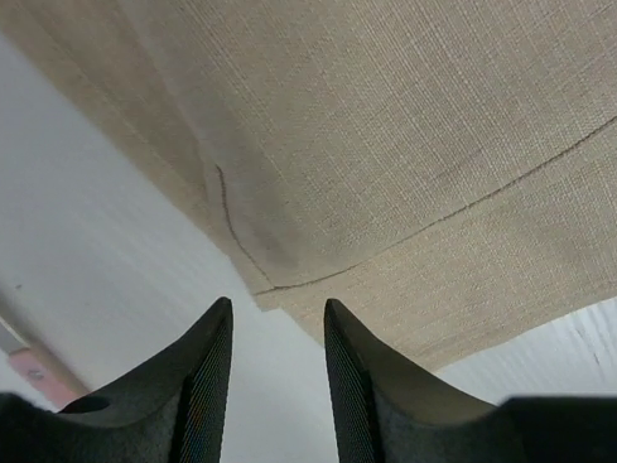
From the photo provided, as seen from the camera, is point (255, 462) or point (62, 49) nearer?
point (62, 49)

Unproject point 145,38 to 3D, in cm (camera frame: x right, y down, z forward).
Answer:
(-4.5, -5.4, 13.7)

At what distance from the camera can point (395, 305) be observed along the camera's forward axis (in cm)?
19.3

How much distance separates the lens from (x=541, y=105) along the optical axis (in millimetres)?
151

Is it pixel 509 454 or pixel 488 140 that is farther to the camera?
pixel 488 140

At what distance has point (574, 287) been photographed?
0.624ft

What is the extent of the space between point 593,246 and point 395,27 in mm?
108

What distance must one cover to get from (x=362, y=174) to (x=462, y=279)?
5.9cm

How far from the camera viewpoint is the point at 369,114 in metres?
0.15

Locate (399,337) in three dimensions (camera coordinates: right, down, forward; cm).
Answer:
(3.7, 4.3, 20.2)

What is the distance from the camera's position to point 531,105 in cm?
15.1

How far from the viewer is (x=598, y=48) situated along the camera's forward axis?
14.3 centimetres

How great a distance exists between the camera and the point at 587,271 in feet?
0.61

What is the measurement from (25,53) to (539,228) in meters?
0.17

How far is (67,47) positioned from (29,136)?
33 mm

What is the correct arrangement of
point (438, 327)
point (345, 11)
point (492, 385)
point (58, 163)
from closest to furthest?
point (345, 11) → point (58, 163) → point (438, 327) → point (492, 385)

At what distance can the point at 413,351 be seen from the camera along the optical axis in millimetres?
207

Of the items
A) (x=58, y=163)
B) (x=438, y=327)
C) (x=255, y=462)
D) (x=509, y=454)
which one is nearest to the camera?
(x=509, y=454)

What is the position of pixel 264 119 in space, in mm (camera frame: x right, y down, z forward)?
(-13, -34, 151)

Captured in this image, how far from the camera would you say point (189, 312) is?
7.57 inches

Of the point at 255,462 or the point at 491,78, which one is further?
the point at 255,462

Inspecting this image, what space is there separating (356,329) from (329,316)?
0.055ft

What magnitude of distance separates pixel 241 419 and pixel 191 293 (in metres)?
0.08
